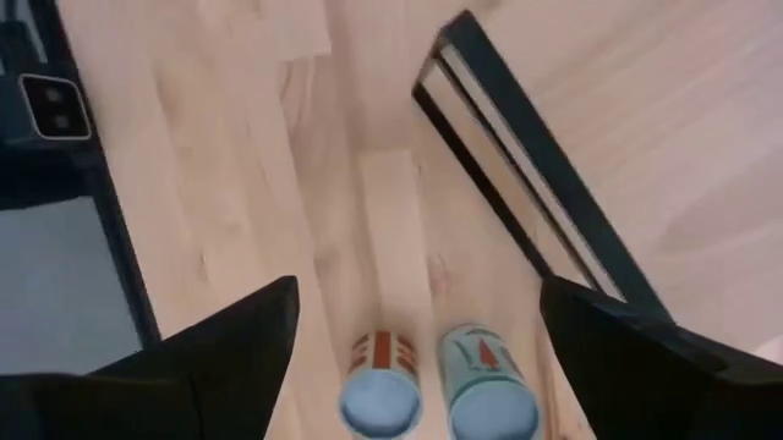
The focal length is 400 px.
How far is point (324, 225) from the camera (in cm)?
32.5
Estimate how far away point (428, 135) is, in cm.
30.8
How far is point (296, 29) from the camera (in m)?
0.292
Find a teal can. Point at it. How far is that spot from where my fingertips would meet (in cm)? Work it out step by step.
Where the fingertips would meet: pixel (426, 290), depth ≈ 10.9 cm
Teal can: pixel (491, 401), depth ≈ 27.3 cm
Ahead = object depth - fingertip depth = 27.3 - 10.9 = 16.4 cm
Right of the fingertips ≈ 6.1 cm
Down from the fingertips ≈ 10.6 cm
Distance = √(ahead² + right² + down²) = √(16.4² + 6.1² + 10.6²) = 20.5 cm
